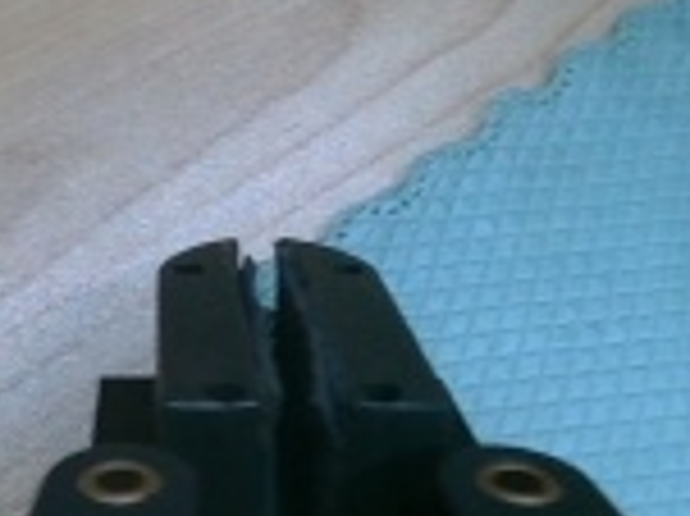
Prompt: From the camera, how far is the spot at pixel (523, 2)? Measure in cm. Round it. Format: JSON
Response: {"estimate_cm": 15}

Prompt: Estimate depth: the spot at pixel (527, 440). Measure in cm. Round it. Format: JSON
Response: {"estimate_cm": 10}

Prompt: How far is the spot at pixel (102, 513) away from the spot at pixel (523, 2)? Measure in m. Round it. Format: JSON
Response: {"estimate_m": 0.11}

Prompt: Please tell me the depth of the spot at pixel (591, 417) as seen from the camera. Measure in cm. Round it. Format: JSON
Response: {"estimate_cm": 11}

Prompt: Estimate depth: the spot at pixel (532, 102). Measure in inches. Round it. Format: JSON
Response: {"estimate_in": 5}

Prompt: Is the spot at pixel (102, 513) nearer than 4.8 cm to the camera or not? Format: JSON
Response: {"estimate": false}

